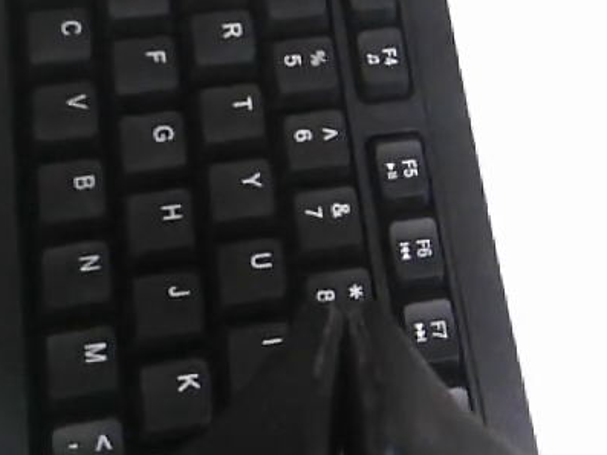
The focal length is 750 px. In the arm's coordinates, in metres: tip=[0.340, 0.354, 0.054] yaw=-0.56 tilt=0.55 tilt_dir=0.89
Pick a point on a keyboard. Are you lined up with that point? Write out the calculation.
Keyboard: pixel (162, 112)
Going straight down, the gripper lands at: (320, 377)
Error right in the image ≈ -0.038 m
Error up in the image ≈ 0.060 m
Image right, in the arm's axes = (cos(yaw), sin(yaw)) = (cos(-0.56), sin(-0.56)) = (0.847, -0.531)
Image up, in the arm's axes = (-sin(yaw), cos(yaw)) = (0.531, 0.847)
Move = error right × image right + error up × image up = -0.038 × (0.847, -0.531) + 0.060 × (0.531, 0.847) = (0.000, 0.071) m
New position = tip + move = (0.340, 0.354) + (0.000, 0.071) = (0.340, 0.425) m
Distance to move = √(0.000² + 0.071²) = 0.071 m
Lined up (within 0.02 m)? 0.071 ≥ 0.02, so no
